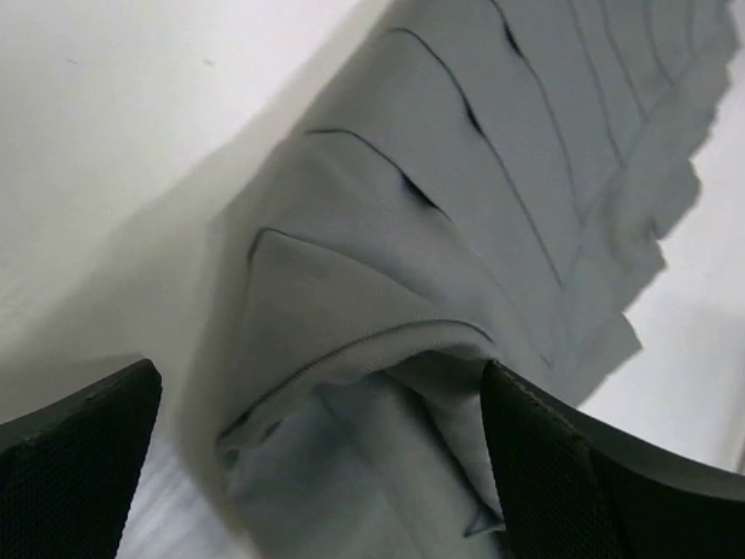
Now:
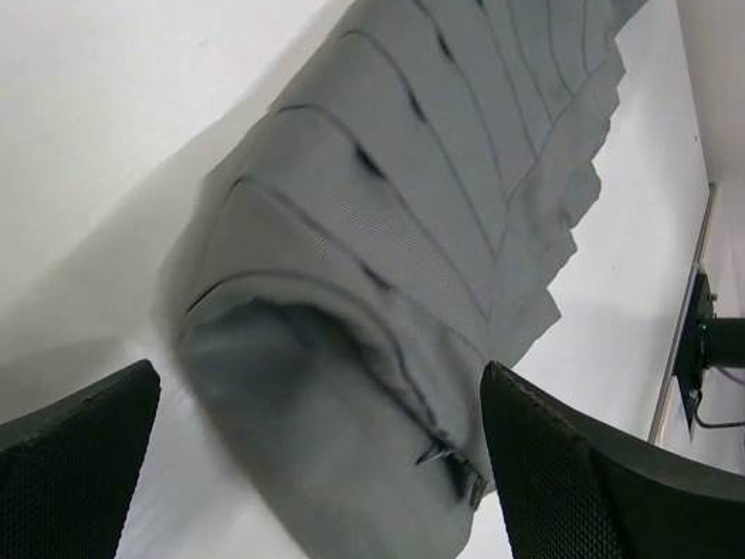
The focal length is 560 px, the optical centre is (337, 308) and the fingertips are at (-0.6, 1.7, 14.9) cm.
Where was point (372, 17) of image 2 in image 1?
[422, 10]
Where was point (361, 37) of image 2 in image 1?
[407, 36]
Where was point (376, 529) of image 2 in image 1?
out of view
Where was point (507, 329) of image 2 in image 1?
[573, 366]
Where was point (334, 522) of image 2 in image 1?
out of view
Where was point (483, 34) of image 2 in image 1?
[561, 18]
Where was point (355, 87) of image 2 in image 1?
[398, 99]
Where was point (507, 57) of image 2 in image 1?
[590, 43]
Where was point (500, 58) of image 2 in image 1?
[581, 46]
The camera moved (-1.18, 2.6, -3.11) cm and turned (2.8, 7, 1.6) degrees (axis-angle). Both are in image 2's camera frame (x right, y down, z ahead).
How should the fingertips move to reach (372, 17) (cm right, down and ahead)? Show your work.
In image 1: (422, 10)
Lens distortion: small
With the camera's turn undone = (422, 10) rotated by (-2.8, -7, -1.6) degrees = (344, 46)
Parallax in y = 46 - 17 = 29 px
Pixels from centre = 46 - 308 = -262 px
Depth = (focal length × move down - pixels from centre × move ahead) / parallax = (560 × 2.6 - (-262) × (-3.11)) / 29 = (1456 - 814.82) / 29 = 641.18 / 29 = 22.1 cm
Right of the camera ≈ 1.4 cm
Down from the camera ≈ -11.6 cm
Offset = (right, down, depth) - fingertips = (1.4, -11.6, 22.1) - (-0.6, 1.7, 14.9) = (2.0, -13.3, 7.2) cm
If I closed now, would that point be between the fingertips? no
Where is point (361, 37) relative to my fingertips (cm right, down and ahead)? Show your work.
In image 1: (407, 36)
Lens distortion: small
With the camera's turn undone = (407, 36) rotated by (-2.8, -7, -1.6) degrees = (330, 70)
Parallax in y = 70 - 37 = 33 px
Pixels from centre = 70 - 308 = -238 px
Depth = (focal length × move down - pixels from centre × move ahead) / parallax = (560 × 2.6 - (-238) × (-3.11)) / 33 = (1456 - 740.18) / 33 = 715.82 / 33 = 21.7 cm
Right of the camera ≈ 0.9 cm
Down from the camera ≈ -10.7 cm
Offset = (right, down, depth) - fingertips = (0.9, -10.7, 21.7) - (-0.6, 1.7, 14.9) = (1.5, -12.4, 6.8) cm
If I closed now, would that point be between the fingertips? no
